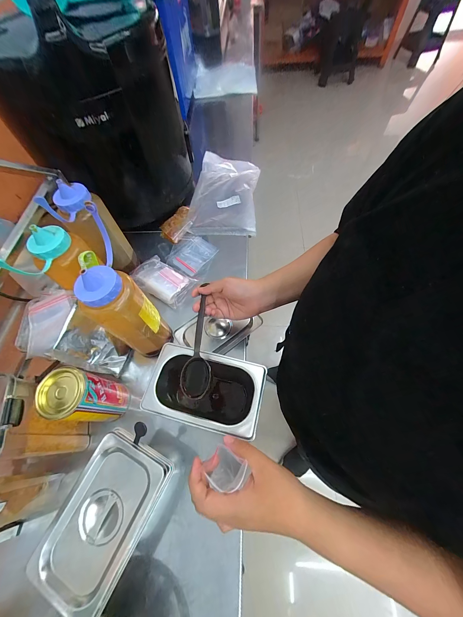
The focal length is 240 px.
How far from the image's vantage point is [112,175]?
59.6cm

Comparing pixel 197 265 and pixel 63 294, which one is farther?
pixel 197 265

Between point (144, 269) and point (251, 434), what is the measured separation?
432 mm

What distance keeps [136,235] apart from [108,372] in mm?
385

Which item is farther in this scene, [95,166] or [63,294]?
[95,166]

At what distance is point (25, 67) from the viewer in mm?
376

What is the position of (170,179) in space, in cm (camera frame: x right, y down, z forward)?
(-17.5, -36.7, 68.0)

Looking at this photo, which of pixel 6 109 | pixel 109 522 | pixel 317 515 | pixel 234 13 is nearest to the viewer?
pixel 317 515

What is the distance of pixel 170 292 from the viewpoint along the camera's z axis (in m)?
0.54

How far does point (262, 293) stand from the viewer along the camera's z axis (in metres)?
0.40

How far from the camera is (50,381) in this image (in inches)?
13.40

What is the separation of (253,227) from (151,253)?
0.28m

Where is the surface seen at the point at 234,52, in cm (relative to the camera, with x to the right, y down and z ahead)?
(1.5, -141.6, 132.6)

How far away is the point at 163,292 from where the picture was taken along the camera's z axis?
1.796 ft

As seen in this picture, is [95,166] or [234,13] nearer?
[95,166]

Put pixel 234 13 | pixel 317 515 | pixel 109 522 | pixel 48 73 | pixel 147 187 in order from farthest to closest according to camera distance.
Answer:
pixel 234 13, pixel 147 187, pixel 48 73, pixel 109 522, pixel 317 515

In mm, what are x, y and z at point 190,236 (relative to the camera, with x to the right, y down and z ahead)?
(-108, -190, 631)

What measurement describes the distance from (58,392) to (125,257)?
1.034 feet

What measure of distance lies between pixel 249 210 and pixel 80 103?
0.40m

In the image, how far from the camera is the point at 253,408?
360 millimetres

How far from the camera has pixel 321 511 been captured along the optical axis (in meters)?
0.23

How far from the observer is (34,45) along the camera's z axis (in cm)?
35.1

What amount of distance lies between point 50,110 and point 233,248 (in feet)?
1.43
